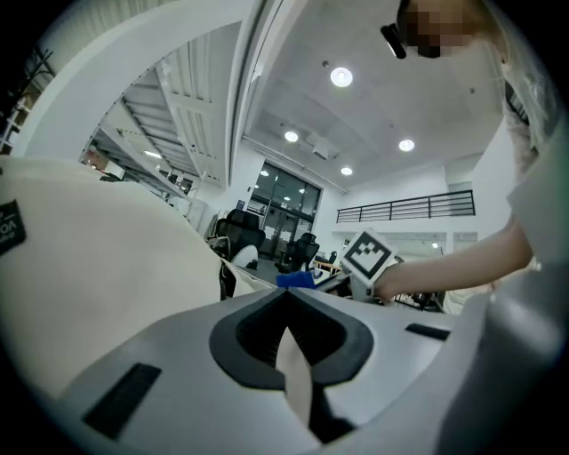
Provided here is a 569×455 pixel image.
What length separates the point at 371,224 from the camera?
505.3 centimetres

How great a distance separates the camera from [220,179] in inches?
164.79

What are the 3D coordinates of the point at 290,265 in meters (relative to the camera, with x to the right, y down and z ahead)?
(0.094, 0.731, 2.226)

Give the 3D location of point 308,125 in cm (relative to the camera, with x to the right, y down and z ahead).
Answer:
(99.8, -401.0, 478.3)

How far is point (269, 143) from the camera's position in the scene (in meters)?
5.65

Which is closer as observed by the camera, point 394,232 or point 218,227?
point 218,227

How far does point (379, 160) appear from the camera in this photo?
16.117 ft

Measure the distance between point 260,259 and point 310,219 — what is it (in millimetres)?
3122

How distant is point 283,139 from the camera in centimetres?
573.7

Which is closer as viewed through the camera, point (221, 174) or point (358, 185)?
point (221, 174)

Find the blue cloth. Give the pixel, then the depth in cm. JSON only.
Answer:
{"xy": [294, 279], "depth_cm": 25.9}

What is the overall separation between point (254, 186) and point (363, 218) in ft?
16.44

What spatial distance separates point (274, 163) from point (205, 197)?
3408 mm

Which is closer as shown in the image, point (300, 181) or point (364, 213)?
point (364, 213)

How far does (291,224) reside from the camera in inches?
250.88

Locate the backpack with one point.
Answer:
(97, 259)

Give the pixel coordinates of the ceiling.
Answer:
(374,107)

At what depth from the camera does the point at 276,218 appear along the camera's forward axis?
20.174 ft

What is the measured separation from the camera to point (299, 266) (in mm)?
2150

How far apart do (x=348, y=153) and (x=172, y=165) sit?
6.36 metres
